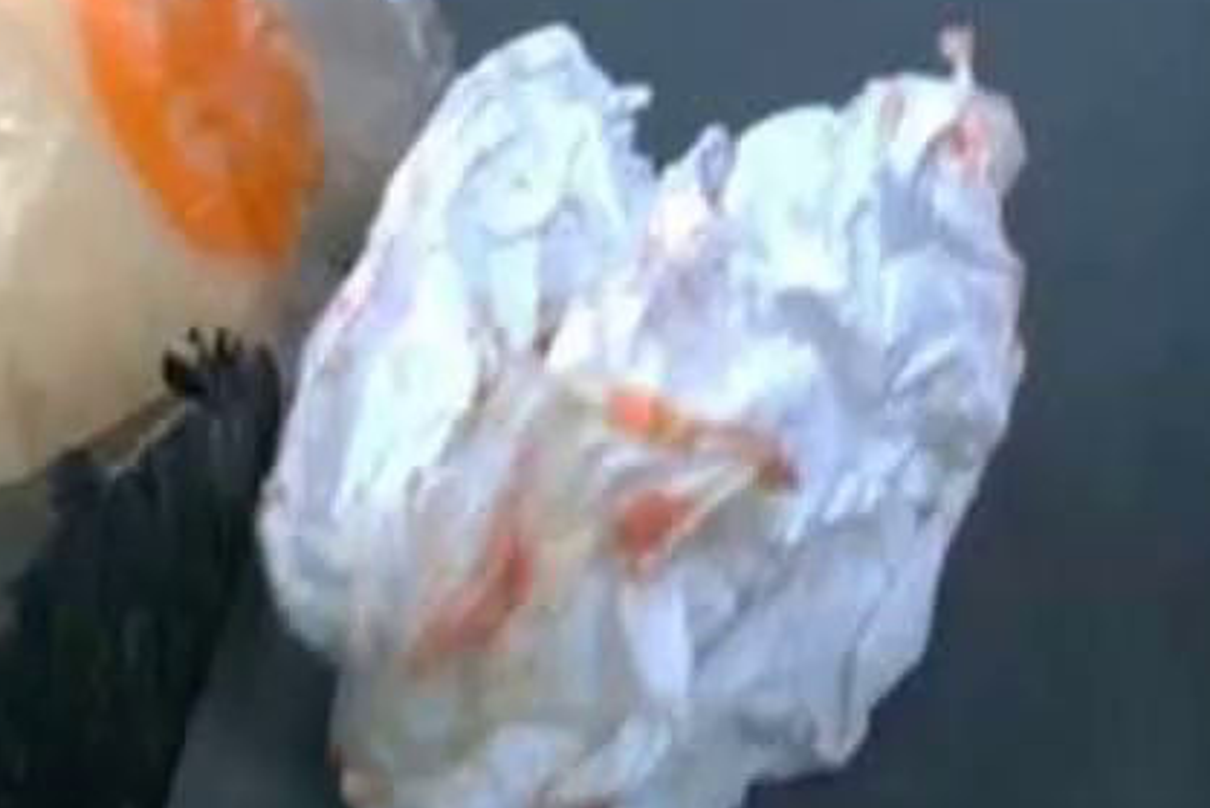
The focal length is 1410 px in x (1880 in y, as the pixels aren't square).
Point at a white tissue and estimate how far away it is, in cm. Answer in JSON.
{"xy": [641, 444], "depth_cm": 9.8}
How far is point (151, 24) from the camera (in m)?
0.112
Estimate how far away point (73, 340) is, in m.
0.109
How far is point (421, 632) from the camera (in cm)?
10.1
